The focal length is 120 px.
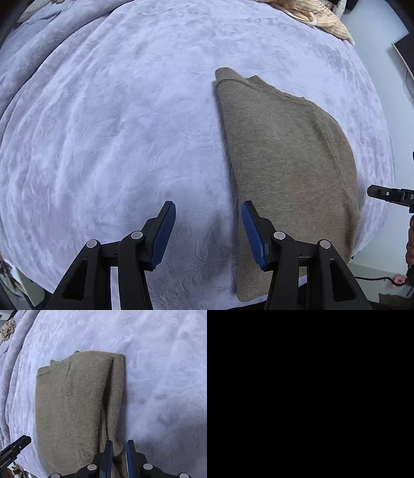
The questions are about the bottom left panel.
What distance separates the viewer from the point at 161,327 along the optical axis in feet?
0.464

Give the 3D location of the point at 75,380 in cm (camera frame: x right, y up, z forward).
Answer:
(-4.1, 2.1, 17.7)

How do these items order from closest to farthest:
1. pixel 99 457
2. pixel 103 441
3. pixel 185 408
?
pixel 99 457 < pixel 185 408 < pixel 103 441

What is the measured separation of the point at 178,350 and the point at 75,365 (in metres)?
0.151

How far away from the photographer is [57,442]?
189 millimetres

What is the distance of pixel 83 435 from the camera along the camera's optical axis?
0.151 metres

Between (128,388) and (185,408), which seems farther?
(128,388)

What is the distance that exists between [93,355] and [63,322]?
0.675ft

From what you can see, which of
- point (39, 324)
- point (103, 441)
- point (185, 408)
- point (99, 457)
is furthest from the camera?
point (39, 324)

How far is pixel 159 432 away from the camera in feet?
0.418

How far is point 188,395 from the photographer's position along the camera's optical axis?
114mm

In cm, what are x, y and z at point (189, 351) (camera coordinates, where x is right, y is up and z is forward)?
(10.5, 5.9, 11.7)

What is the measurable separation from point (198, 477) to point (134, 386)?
0.494ft

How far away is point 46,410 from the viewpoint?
226mm

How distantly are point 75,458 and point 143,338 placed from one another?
0.658ft

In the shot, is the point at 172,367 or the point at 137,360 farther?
the point at 137,360

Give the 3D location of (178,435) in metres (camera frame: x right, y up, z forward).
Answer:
(0.087, -0.046, 0.114)

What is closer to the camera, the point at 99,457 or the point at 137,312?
the point at 99,457

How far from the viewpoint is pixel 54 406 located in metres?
0.210

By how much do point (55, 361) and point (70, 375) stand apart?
9.9 centimetres

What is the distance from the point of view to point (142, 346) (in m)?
0.155

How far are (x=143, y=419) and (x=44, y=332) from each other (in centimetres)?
40.2

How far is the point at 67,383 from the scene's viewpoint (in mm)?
192
